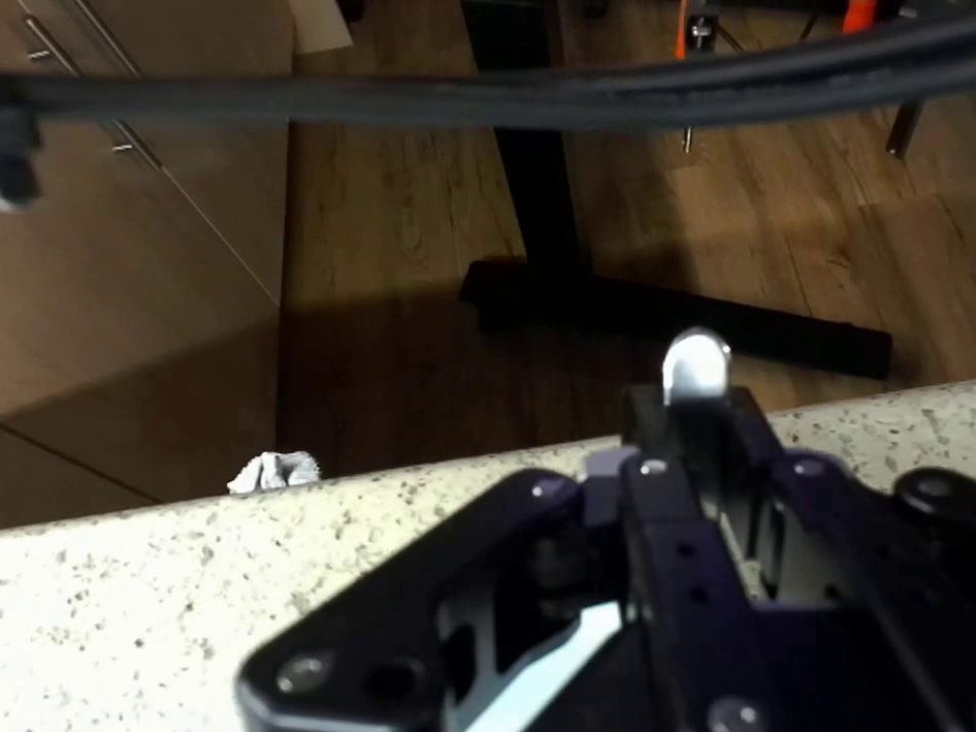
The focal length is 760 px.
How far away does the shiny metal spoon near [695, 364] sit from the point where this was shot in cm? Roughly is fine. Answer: Approximately 16 centimetres.
